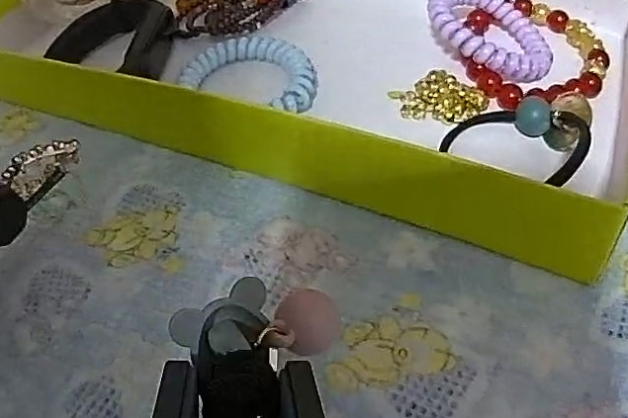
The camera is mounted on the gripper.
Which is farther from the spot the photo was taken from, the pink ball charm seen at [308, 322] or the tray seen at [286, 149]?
the tray
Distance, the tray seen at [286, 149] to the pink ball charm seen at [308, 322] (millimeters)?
65 mm
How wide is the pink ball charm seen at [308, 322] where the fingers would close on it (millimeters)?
15 mm
